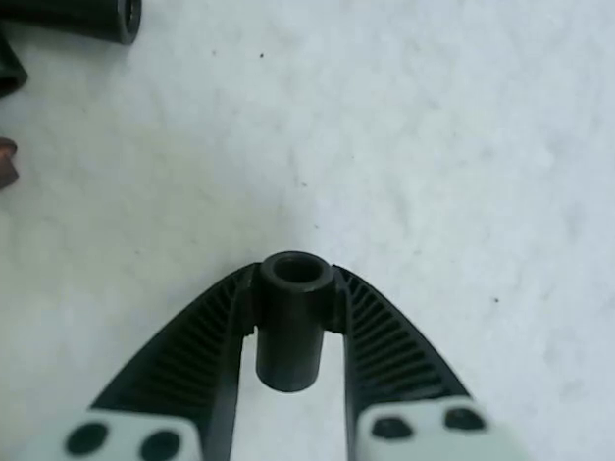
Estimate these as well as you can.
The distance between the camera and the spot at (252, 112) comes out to 0.149m.
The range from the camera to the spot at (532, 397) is 0.174m.
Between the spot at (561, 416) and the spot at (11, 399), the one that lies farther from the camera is the spot at (561, 416).
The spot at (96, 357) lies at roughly 0.152m from the camera.
